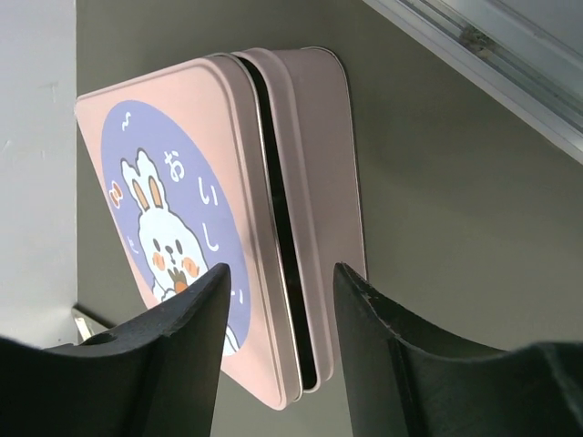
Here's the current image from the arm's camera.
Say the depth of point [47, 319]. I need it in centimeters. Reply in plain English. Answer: The camera is separated from point [47, 319] by 64.2 cm.
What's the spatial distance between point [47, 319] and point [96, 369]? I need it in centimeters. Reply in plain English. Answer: Measured in 3D, the distance from point [47, 319] to point [96, 369] is 74.7 cm.
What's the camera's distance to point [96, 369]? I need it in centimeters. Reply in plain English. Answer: In camera coordinates, point [96, 369] has a depth of 4.4 cm.
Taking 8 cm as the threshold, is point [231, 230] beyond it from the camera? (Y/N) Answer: Y
